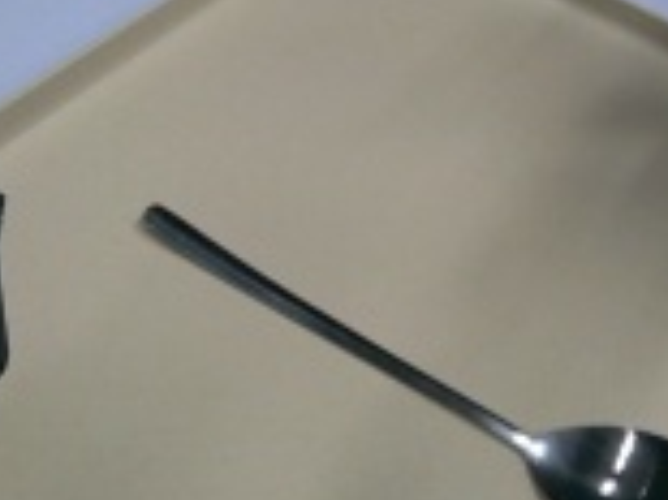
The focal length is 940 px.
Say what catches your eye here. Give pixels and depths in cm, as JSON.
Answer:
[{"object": "spoon", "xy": [428, 385], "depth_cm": 27.5}, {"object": "tray", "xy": [484, 53], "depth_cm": 38.3}]

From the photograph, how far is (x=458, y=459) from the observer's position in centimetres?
26.4

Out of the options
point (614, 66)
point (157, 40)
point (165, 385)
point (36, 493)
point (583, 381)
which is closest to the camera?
point (36, 493)

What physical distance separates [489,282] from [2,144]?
0.539ft

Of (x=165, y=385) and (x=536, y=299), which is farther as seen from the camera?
(x=536, y=299)

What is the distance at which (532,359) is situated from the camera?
28.9cm

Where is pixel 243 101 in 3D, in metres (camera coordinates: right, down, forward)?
(-0.033, -0.055, 0.340)

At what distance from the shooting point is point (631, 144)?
14.27 inches

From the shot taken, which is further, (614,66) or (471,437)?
(614,66)

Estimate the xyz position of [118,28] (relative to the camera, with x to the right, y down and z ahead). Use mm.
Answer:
(-78, -81, 336)

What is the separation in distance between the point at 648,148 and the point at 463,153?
0.257ft

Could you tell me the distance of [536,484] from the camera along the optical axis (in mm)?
262

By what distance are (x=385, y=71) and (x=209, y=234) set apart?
111mm

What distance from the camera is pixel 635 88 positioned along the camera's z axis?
386mm

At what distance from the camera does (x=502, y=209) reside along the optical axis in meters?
0.33

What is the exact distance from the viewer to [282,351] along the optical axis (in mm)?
276

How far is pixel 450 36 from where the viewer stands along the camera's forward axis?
0.39m

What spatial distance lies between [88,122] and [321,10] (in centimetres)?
11.5
